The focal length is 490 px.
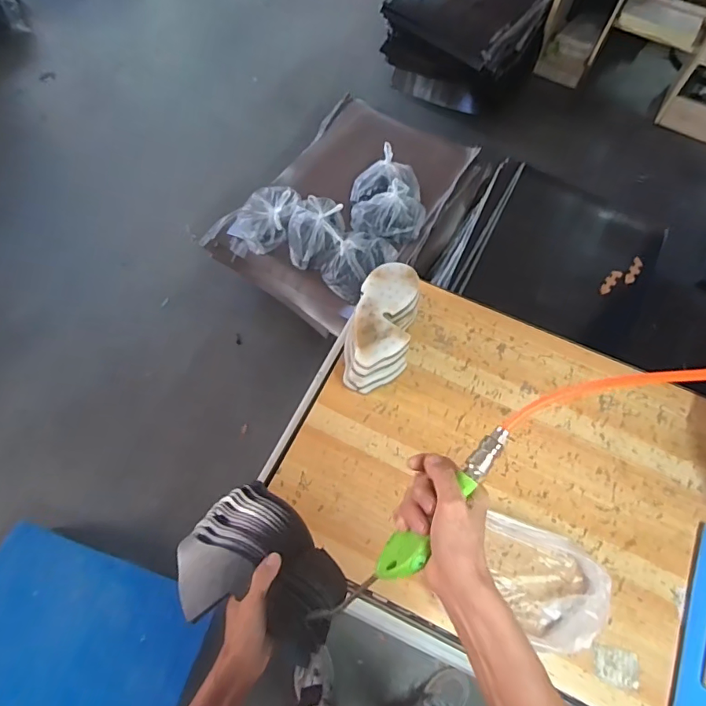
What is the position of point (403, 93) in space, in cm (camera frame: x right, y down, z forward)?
(25.6, -131.4, 246.7)

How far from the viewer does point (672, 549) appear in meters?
0.84

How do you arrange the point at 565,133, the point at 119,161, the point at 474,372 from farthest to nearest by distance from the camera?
1. the point at 565,133
2. the point at 119,161
3. the point at 474,372

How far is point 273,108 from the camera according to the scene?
7.889 feet

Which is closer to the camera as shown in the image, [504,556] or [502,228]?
[504,556]

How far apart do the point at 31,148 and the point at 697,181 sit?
300.0cm

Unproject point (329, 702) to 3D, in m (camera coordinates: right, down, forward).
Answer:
(-0.059, 0.867, 1.210)

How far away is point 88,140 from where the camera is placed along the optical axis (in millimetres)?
2118

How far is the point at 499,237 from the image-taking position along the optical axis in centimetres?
172.3

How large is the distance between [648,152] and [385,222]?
1576 mm

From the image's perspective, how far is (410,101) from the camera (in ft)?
7.97

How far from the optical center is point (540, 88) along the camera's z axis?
7.973 ft

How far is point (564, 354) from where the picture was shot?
1.00 meters

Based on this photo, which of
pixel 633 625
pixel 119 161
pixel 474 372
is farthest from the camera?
pixel 119 161

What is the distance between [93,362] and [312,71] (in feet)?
6.20

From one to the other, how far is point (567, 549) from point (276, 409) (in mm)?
1031

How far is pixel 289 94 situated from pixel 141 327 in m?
1.49

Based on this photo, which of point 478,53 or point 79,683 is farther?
point 478,53

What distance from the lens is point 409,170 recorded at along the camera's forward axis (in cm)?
178.1

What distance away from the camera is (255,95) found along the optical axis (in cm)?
246.9

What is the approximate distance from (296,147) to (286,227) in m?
0.83

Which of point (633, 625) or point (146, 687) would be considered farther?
point (146, 687)

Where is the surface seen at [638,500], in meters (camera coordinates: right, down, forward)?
(0.514, 0.265, 0.877)
